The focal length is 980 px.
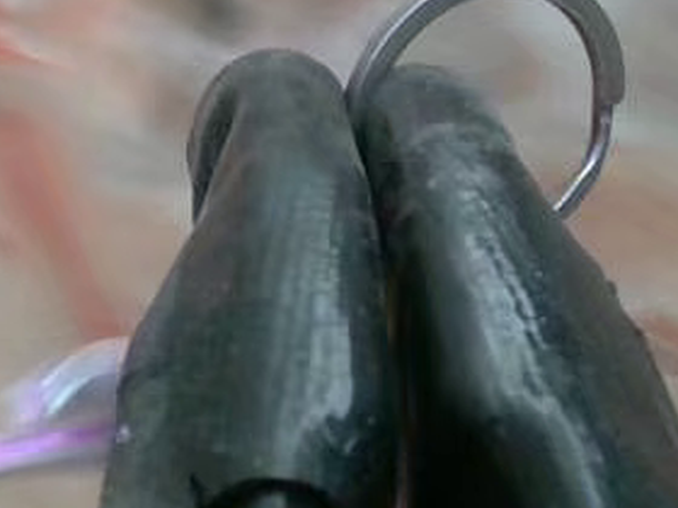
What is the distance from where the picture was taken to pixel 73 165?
372 millimetres

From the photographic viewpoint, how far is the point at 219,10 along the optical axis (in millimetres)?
350

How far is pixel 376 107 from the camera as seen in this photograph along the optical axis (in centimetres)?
9.0

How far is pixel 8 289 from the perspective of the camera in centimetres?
39.3

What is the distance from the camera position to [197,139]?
3.62 inches

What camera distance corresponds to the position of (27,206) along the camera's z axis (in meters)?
0.377

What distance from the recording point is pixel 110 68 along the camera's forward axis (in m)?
0.354

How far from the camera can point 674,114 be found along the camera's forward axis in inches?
16.32

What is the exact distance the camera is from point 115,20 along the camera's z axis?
0.345m
